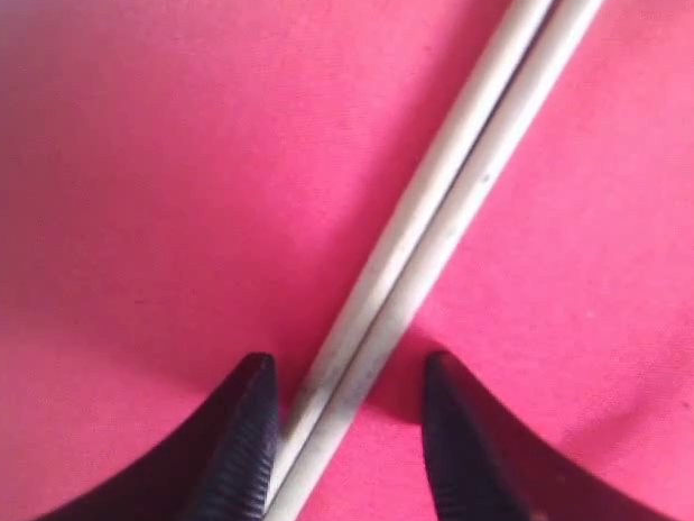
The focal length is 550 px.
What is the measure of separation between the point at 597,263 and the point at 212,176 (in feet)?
0.261

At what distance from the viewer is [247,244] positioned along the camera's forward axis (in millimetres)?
117

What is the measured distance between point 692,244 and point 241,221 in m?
0.090

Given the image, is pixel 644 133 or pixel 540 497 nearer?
pixel 540 497

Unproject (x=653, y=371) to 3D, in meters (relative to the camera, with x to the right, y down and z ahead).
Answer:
(0.065, 0.023, 0.119)

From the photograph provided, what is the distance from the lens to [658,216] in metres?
0.107

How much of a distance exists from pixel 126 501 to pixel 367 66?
0.079m

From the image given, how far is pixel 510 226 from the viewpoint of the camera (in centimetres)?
11.0

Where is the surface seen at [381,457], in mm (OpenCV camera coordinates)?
(8, 47, 135)

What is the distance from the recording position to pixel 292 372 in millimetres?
128

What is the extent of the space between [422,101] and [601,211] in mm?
41

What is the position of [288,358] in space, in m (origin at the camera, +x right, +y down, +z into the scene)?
(-0.013, 0.022, 0.127)

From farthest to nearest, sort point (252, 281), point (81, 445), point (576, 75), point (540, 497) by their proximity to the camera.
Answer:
point (81, 445) → point (252, 281) → point (576, 75) → point (540, 497)

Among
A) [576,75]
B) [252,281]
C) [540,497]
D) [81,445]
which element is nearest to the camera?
[540,497]

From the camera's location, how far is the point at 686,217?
0.106 meters

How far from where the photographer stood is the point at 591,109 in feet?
0.331

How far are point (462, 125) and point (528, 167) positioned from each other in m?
0.016

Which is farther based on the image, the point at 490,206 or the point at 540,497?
the point at 490,206

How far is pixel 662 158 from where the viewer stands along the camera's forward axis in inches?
4.05

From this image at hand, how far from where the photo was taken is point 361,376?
121 millimetres

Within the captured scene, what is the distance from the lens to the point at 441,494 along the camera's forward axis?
104mm

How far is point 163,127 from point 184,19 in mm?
21

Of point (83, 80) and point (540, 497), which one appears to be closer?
point (540, 497)
